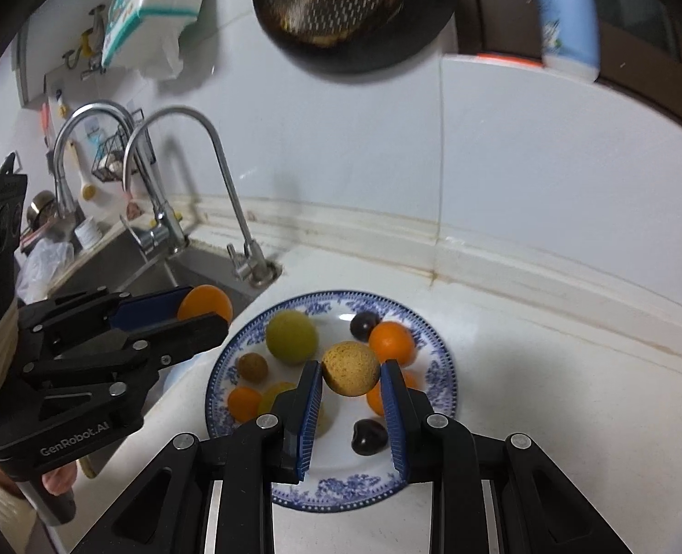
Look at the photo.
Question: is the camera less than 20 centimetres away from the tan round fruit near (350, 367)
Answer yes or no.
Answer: yes

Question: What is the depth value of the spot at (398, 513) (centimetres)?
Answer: 13.9 centimetres

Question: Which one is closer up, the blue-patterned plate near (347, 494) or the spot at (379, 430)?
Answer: the blue-patterned plate near (347, 494)

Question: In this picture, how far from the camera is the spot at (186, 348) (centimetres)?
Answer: 11.5 centimetres

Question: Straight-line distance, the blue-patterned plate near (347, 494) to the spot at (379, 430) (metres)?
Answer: 0.052 metres

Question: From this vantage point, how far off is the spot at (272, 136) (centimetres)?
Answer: 34.3 centimetres

